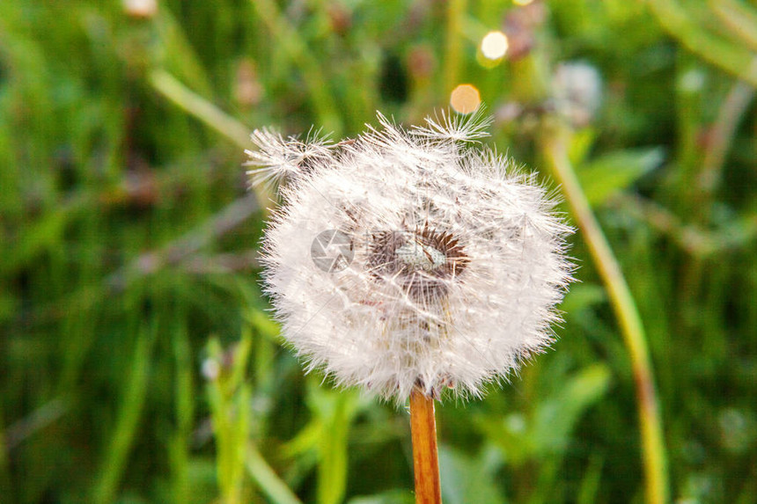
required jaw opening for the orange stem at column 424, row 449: 3 mm
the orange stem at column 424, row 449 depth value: 149 mm
